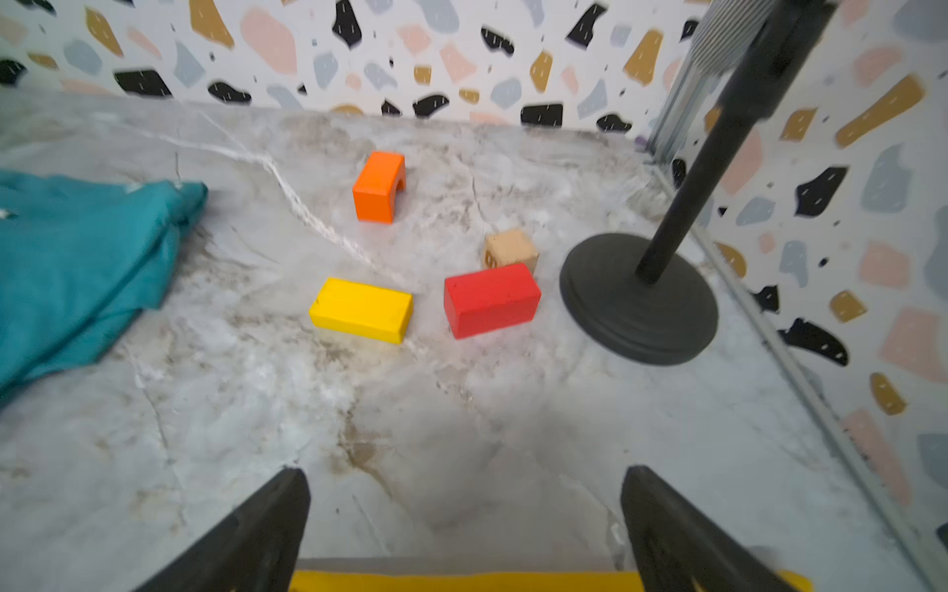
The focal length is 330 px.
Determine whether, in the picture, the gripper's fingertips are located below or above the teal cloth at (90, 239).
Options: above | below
below
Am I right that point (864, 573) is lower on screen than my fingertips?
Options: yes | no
yes
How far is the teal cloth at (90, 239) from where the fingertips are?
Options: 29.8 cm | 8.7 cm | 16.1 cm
29.8 cm
